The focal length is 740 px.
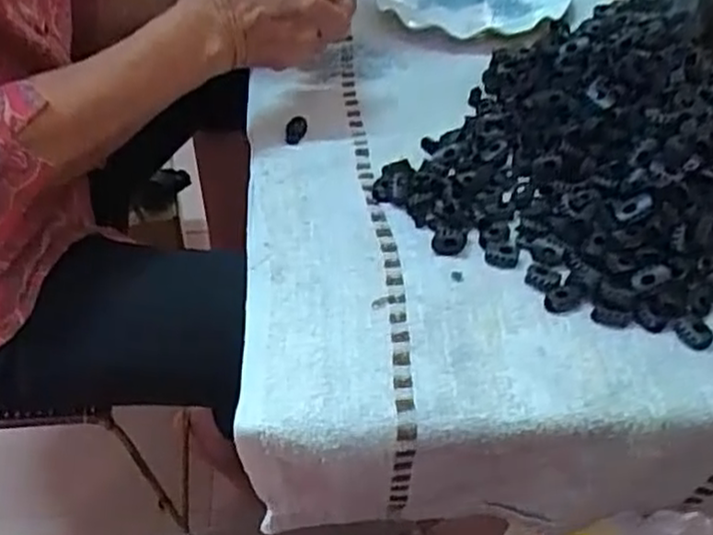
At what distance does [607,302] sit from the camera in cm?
48.3

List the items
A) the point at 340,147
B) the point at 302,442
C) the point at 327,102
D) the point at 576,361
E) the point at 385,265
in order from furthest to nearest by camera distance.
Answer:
the point at 327,102
the point at 340,147
the point at 385,265
the point at 576,361
the point at 302,442

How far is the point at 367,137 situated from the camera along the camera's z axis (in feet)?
2.059

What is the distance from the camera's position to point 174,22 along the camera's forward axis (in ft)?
1.735

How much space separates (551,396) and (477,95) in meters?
0.309

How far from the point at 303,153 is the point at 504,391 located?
0.859 feet

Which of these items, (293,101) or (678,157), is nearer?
(678,157)

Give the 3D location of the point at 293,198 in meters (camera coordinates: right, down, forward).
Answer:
(-0.050, -0.047, 0.560)

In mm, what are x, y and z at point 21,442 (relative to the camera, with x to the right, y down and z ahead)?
(-570, 294, 1160)

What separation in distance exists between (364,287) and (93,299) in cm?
21.5

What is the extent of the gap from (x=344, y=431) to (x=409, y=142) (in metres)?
0.263

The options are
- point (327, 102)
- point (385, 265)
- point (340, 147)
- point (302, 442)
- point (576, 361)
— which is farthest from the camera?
point (327, 102)

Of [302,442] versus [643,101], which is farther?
[643,101]

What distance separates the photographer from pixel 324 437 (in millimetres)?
415

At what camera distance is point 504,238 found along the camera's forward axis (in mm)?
534

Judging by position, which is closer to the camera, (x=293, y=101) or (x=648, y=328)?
(x=648, y=328)

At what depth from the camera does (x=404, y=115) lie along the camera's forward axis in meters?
0.654

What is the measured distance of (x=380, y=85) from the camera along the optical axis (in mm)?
696

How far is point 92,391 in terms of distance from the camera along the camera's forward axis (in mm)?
583

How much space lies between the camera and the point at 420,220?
21.73 inches

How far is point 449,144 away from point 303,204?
0.421 ft

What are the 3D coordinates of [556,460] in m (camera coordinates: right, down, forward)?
(0.118, 0.119, 0.456)

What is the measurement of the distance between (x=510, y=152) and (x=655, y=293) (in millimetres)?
163
